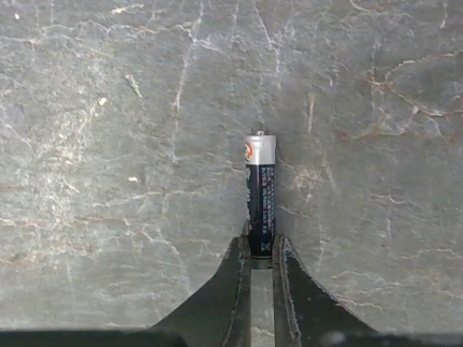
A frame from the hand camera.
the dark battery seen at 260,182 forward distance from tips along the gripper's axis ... 0.6 in
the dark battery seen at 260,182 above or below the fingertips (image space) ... above
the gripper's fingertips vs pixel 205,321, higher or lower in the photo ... higher
